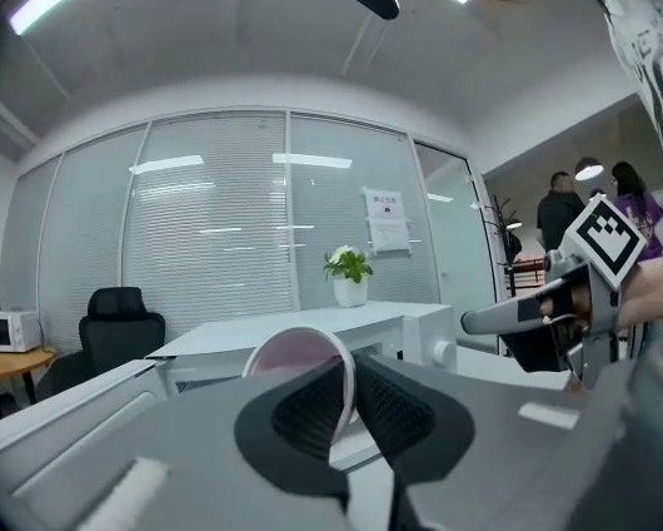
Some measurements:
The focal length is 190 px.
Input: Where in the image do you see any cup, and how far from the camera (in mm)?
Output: x=289, y=353, 129 millimeters
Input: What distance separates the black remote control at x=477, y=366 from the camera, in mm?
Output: no black remote control visible
